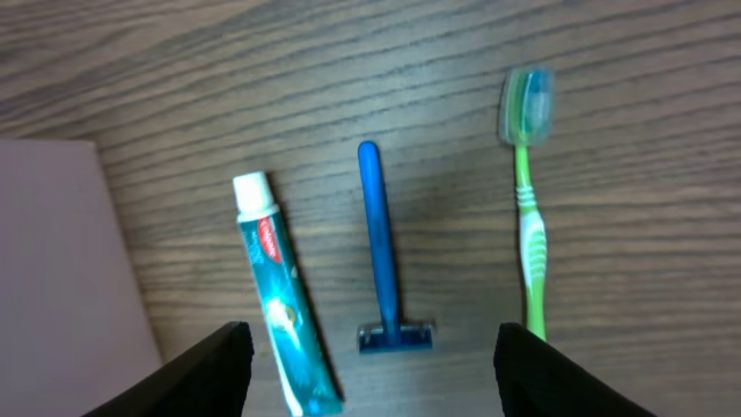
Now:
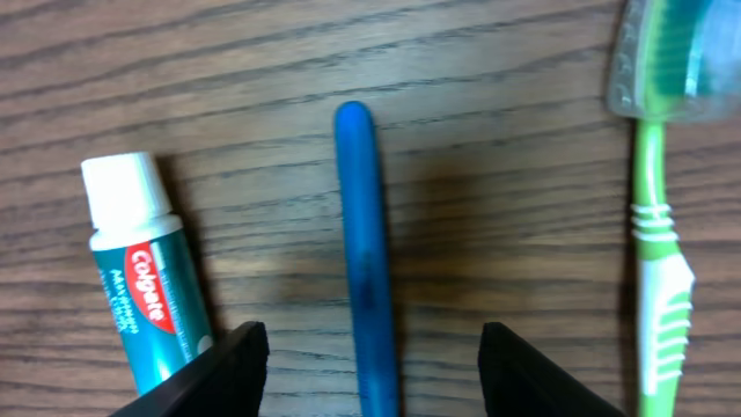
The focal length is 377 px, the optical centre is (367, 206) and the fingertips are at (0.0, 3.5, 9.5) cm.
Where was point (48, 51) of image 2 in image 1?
[205, 120]
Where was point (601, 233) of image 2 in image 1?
[502, 204]
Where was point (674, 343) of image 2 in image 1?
[536, 257]
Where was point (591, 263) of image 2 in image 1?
[498, 220]
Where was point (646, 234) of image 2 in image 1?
[521, 202]
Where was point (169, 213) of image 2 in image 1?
[273, 203]
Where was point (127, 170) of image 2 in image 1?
[255, 181]
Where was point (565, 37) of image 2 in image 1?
[475, 101]
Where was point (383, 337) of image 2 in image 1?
[388, 262]
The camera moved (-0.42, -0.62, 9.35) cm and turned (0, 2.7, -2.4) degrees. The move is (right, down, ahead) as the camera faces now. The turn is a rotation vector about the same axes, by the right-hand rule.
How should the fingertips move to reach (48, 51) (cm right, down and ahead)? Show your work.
In image 1: (205, 120)
Lens distortion: small
With the camera's turn undone = (205, 120) rotated by (0, -2.7, 2.4) degrees = (187, 111)
Shift in x = 187 - 48 = 139 px
Pixels from centre = 187 - 367 = -180 px
Depth = (focal length · move right - pixels from centre · move ahead) / shift = (377 · (-0.42) - (-180) · 9.35) / 139 = (-158.34 - (-1683)) / 139 = 1524.66 / 139 = 11.0 cm
Right of the camera = (x - centre x) · depth / focal length = (48 - 367) · 11.0 / 377 = -9.3 cm
Down from the camera = (y - centre y) · depth / focal length = (51 - 206) · 11.0 / 377 = -4.5 cm
Offset = (right, down, depth) - fingertips = (-9.3, -4.5, 11.0) - (0.0, 3.5, 9.5) = (-9.3, -8.0, 1.5) cm
Would closing now pinch that exact spot? no
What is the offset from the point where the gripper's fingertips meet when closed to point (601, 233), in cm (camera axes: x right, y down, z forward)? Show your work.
In image 1: (502, 204)
Lens distortion: small
With the camera's turn undone = (502, 204) rotated by (0, -2.7, 2.4) degrees = (482, 209)
Shift in x = 482 - 601 = -119 px
Pixels from centre = 482 - 367 = 115 px
Depth = (focal length · move right - pixels from centre · move ahead) / shift = (377 · (-0.42) - 115 · 9.35) / (-119) = (-158.34 - 1075.25) / (-119) = -1233.59 / (-119) = 10.4 cm
Right of the camera = (x - centre x) · depth / focal length = (601 - 367) · 10.4 / 377 = 6.5 cm
Down from the camera = (y - centre y) · depth / focal length = (233 - 206) · 10.4 / 377 = 0.7 cm
Offset = (right, down, depth) - fingertips = (6.5, 0.7, 10.4) - (0.0, 3.5, 9.5) = (6.5, -2.8, 0.9) cm
Would closing now pinch that exact spot? no
